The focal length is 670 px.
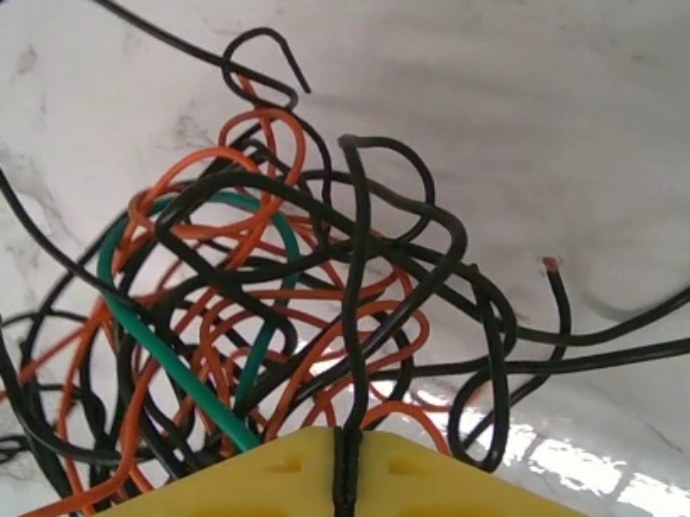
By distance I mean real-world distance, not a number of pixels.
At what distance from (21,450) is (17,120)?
0.142 m

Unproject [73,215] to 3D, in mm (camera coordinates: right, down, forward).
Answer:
(-104, -17, 253)

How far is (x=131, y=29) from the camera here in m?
0.223

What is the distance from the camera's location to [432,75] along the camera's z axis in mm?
173

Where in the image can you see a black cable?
[354,303]

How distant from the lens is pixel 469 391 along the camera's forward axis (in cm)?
18.0

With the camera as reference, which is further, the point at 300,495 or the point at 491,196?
the point at 491,196

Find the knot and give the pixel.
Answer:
(222, 303)

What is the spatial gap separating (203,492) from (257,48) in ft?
0.505

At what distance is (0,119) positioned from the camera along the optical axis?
0.266 metres

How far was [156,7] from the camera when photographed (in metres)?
0.216

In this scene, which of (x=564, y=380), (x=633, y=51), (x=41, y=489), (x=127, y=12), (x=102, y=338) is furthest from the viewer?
(x=41, y=489)

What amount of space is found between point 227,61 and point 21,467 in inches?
8.22

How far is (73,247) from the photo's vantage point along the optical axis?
0.256 metres

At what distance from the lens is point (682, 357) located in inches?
6.15

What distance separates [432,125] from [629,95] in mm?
49

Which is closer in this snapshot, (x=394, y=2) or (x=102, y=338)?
(x=394, y=2)

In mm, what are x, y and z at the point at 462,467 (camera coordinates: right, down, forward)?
(14, 24, 79)

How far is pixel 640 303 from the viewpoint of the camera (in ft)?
0.520
